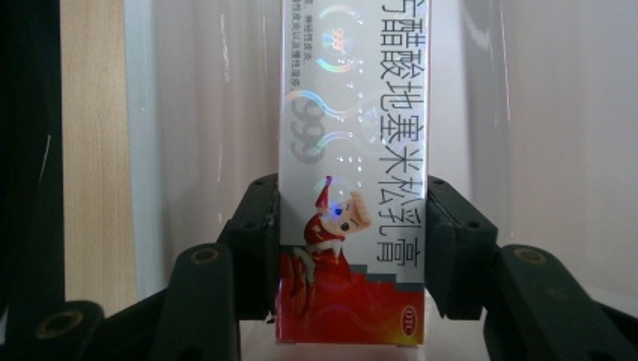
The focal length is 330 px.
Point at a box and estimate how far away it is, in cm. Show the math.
Position in the image: (352, 131)
Opposite edges: (280, 170), (426, 172)
Apparent size = √((426 - 280)² + (172 - 170)²) = 146 px
True size ≈ 4.0 cm
Depth = focal length × true size / apparent size = 330 × 4.0 / 146 = 9.0 cm
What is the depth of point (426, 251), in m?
0.09
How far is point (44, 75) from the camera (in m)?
0.27
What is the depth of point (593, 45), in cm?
20.7
